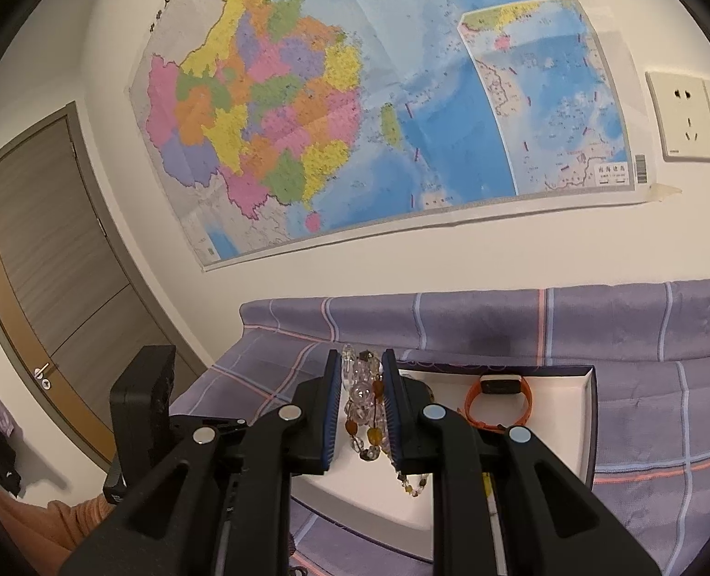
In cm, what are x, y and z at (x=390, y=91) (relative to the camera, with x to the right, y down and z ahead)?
(3.6, -20.1, 23.8)

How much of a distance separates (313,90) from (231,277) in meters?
0.518

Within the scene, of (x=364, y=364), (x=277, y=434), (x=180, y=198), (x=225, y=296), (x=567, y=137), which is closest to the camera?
(x=277, y=434)

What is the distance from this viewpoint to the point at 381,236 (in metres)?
0.362

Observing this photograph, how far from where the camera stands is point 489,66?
0.175 metres

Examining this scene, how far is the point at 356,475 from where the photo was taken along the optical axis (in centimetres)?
23.3

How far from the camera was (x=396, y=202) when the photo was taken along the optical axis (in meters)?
0.320

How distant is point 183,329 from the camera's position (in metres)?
1.338

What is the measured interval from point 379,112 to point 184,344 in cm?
154.2

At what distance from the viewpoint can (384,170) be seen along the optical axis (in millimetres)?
301

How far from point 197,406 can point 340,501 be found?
346mm

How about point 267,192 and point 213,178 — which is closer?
point 267,192

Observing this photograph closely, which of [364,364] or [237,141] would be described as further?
[237,141]

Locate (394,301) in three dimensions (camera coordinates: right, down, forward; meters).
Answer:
(0.056, 0.019, 0.399)

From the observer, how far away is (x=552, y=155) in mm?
194

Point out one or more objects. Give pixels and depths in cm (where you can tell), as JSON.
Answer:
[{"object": "beads", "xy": [363, 397], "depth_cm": 11.7}, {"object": "door", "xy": [48, 267]}]

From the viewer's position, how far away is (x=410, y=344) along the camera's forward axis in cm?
40.0

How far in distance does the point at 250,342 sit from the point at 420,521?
1.556 feet
